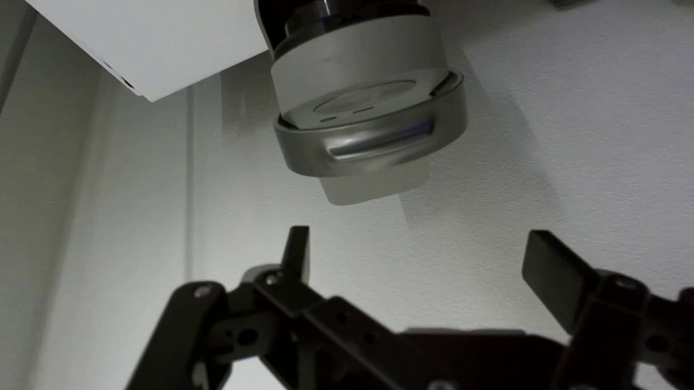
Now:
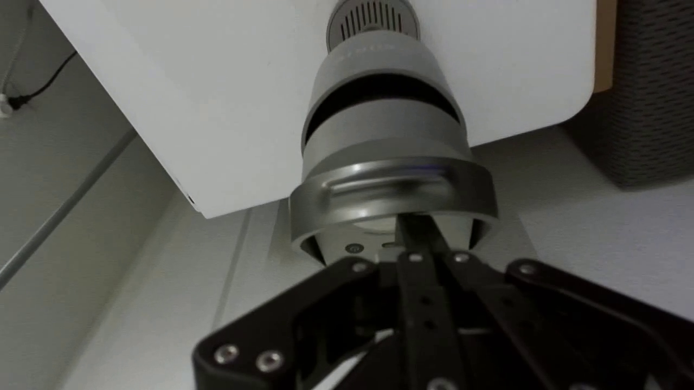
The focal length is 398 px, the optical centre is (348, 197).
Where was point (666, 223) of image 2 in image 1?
[596, 37]
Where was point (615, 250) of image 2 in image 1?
[551, 71]
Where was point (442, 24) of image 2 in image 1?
out of view
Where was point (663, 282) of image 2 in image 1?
[589, 94]
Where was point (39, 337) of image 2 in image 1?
[16, 246]
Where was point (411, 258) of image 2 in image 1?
on the gripper
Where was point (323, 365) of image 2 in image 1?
on the gripper
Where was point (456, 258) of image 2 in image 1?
on the gripper
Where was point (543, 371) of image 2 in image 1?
on the gripper
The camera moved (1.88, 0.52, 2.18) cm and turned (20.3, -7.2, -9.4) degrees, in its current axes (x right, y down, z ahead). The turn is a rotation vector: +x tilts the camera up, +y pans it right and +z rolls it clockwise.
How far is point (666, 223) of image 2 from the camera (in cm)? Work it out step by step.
In image 1: (596, 37)
Lens distortion: small
Without the rotation = (596, 37) rotated by (-20.3, 7.2, 9.4) degrees = (666, 225)
Parallax in y = 225 - 223 = 2 px, too small to triangulate
Depth by eye ≈ 64.3 cm
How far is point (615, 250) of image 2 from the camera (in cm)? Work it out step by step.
In image 1: (551, 71)
Lens distortion: small
Without the rotation = (551, 71) rotated by (-20.3, 7.2, 9.4) degrees = (618, 252)
Parallax in x = 618 - 615 = 3 px, too small to triangulate
Depth by eye ≈ 63.9 cm
